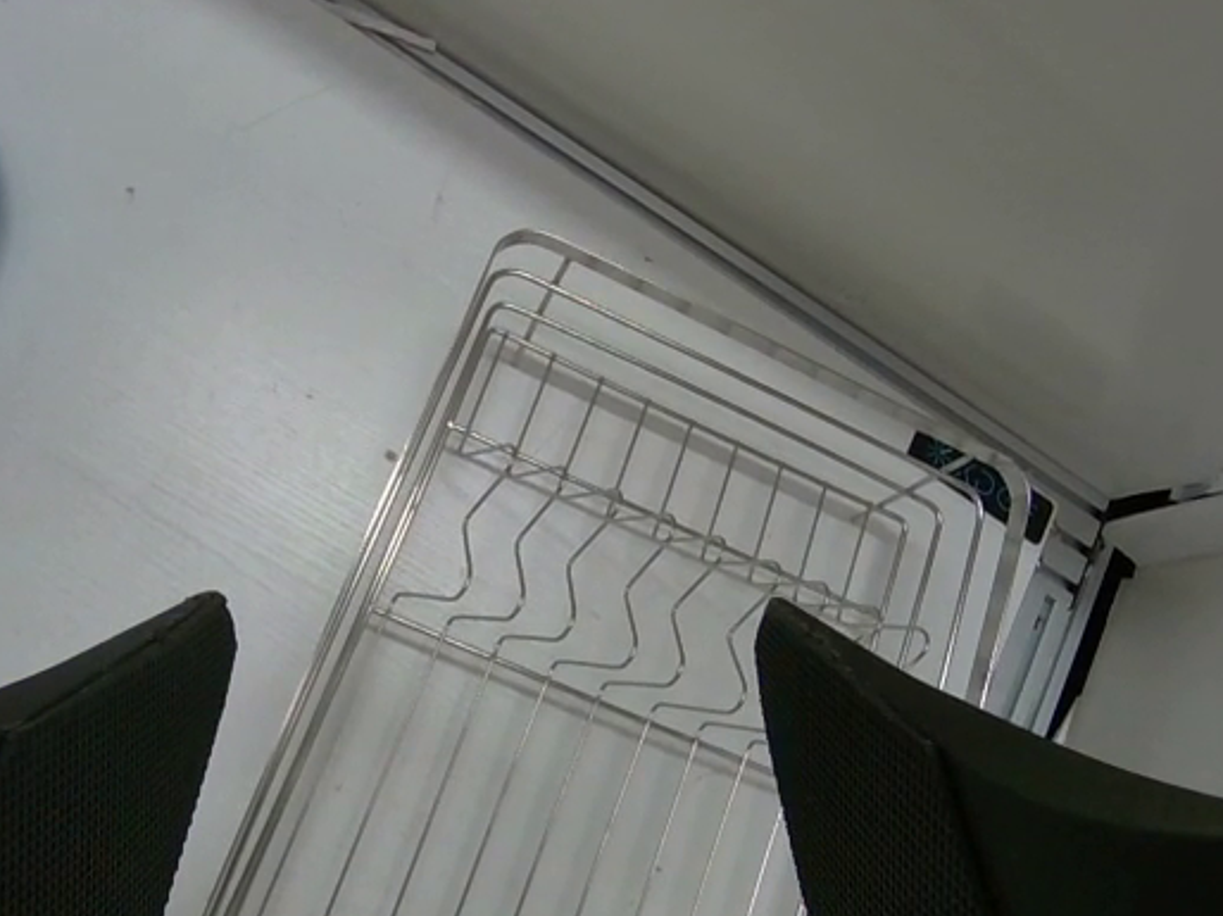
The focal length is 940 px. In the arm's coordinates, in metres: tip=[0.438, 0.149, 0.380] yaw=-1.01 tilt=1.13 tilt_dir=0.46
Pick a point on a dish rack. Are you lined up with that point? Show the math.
Dish rack: pixel (512, 855)
Where the gripper would land if lowered vertically: (368, 696)
Error right in the image ≈ 0.080 m
Error up in the image ≈ -0.081 m
Image right, in the arm's axes = (cos(yaw), sin(yaw)) = (cos(-1.01), sin(-1.01)) = (0.532, -0.847)
Image up, in the arm's axes = (-sin(yaw), cos(yaw)) = (0.847, 0.532)
Move = error right * image right + error up * image up = 0.080 * (0.532, -0.847) + (-0.081) * (0.847, 0.532) = (-0.026, -0.111) m
Target = tip + move = (0.438, 0.149) + (-0.026, -0.111) = (0.412, 0.038) m
Length of the move = sqrt((-0.026)^2 + (-0.111)^2) = 0.114 m
Lined up (within 0.02 m)? 0.114 >= 0.02, so no
